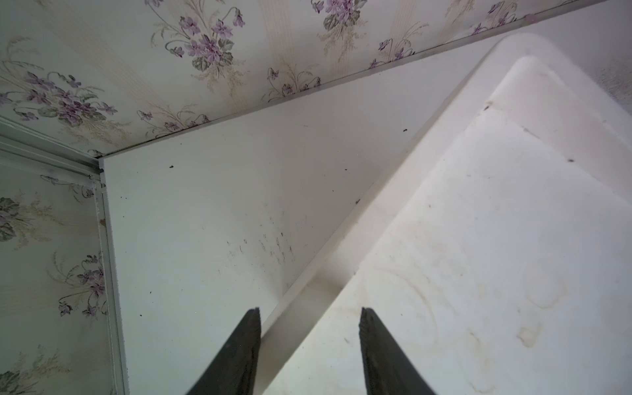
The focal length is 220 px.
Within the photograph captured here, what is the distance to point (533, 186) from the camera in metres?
0.139

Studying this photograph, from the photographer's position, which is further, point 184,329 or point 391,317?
point 184,329

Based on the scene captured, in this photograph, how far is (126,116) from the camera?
1.240ft

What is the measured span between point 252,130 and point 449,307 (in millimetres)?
392

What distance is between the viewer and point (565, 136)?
0.421ft

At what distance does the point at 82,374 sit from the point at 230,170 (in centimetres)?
38.0

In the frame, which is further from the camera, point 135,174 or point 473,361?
point 135,174

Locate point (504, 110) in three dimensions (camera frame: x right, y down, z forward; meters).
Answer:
(0.119, -0.049, 0.137)

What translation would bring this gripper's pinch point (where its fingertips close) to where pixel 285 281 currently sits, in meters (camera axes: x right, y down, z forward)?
(-0.044, 0.083, 0.270)

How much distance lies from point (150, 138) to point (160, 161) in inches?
2.54

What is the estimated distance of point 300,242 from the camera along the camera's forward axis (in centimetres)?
37.7

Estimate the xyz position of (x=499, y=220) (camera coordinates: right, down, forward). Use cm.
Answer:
(11.7, 1.5, 13.8)

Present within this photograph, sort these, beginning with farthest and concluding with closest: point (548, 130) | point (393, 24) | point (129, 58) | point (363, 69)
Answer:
point (363, 69) > point (393, 24) > point (129, 58) > point (548, 130)

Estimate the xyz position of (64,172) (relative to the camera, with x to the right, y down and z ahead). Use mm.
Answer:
(-449, -38, 401)

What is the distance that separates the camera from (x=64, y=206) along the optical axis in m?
0.395

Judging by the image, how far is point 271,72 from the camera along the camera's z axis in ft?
1.299

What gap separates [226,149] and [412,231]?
14.57 inches

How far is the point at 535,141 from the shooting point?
139mm

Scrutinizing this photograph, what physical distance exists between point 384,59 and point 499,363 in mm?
476

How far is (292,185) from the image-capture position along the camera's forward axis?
398mm

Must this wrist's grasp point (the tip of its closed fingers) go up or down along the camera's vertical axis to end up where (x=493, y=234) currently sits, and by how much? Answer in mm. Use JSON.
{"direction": "up", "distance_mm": 27}

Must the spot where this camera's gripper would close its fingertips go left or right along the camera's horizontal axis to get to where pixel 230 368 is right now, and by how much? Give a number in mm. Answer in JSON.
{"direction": "left", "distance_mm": 23}

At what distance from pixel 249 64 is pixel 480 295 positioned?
405 mm

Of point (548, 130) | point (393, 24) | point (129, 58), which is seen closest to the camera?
point (548, 130)

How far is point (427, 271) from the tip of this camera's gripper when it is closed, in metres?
0.084

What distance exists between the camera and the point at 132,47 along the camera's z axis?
11.44 inches

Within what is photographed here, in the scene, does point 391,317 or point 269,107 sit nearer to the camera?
point 391,317
